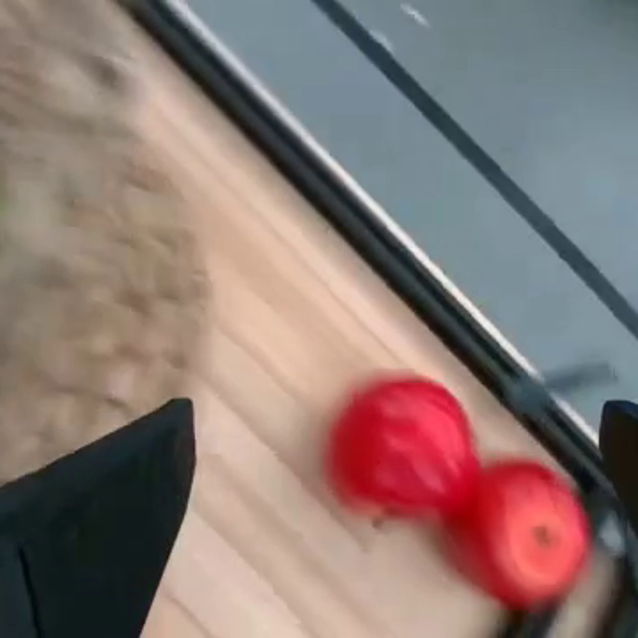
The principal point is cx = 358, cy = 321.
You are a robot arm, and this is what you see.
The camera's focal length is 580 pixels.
Query: Relative to the camera, where is the red apple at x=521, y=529? Axes are x right, y down, z forward; units are inches.
Result: 3.4, 4.1, 11.7
